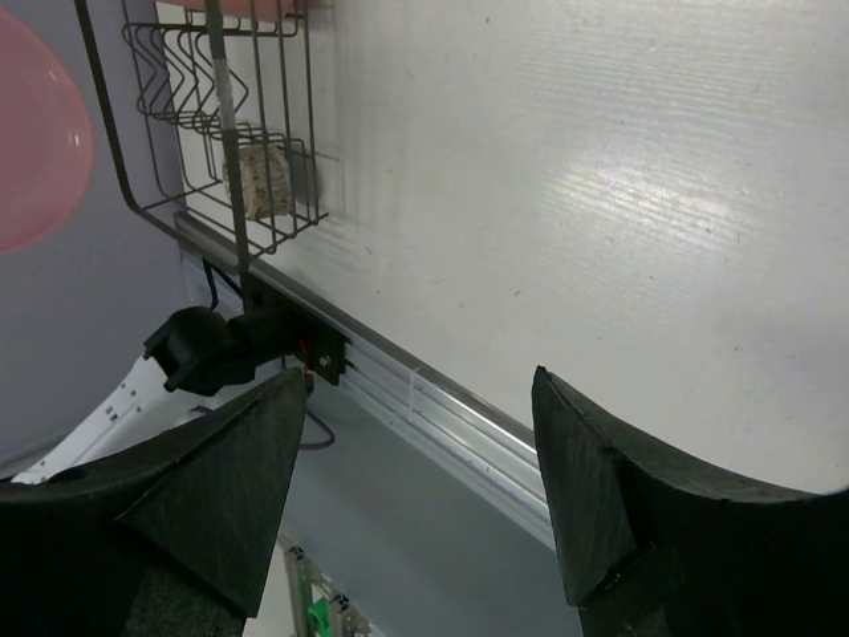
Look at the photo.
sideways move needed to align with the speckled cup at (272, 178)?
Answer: 14.6 centimeters left
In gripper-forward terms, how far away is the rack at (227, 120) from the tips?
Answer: 26.0 centimeters
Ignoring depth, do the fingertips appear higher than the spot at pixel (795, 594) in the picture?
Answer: yes
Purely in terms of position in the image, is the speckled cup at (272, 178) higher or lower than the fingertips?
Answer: higher
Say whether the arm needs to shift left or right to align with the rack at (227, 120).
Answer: left
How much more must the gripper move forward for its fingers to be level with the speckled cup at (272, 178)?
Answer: 32.0 centimeters
